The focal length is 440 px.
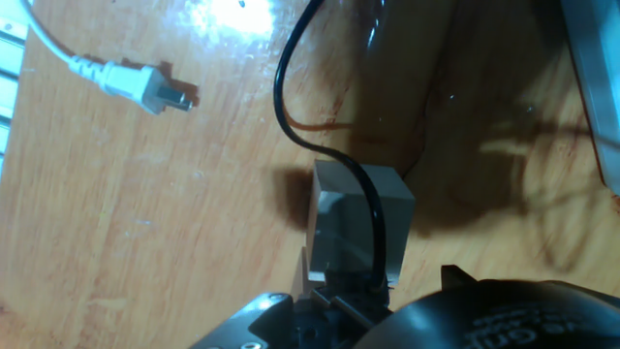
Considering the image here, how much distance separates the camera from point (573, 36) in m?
0.232

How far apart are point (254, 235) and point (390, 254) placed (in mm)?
90

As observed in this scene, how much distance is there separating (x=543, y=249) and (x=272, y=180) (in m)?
0.183

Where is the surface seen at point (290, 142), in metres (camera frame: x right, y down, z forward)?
(-0.015, -0.020, 0.253)

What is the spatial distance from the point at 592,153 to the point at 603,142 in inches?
0.66

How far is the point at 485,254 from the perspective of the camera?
11.31 inches

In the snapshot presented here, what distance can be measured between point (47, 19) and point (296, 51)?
128mm

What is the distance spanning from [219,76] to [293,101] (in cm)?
4.2

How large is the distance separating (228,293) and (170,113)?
0.397ft

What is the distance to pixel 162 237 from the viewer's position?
270mm

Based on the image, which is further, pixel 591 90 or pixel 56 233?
pixel 56 233

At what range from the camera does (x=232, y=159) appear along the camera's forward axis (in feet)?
0.837

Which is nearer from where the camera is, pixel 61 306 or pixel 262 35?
pixel 262 35

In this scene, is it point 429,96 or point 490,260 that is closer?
point 429,96

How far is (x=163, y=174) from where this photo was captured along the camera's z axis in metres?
0.256

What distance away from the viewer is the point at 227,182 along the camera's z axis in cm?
26.0

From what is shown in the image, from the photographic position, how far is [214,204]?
26.4cm

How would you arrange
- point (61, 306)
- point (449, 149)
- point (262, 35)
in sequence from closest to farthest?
point (262, 35) → point (449, 149) → point (61, 306)

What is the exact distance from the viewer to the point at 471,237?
0.282m

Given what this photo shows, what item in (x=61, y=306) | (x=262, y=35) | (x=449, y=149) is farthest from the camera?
(x=61, y=306)

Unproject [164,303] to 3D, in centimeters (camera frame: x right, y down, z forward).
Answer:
(-9.9, 8.3, 28.6)

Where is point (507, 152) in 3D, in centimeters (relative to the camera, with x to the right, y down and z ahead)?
(11.4, -1.4, 26.3)

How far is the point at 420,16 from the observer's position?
0.234 m
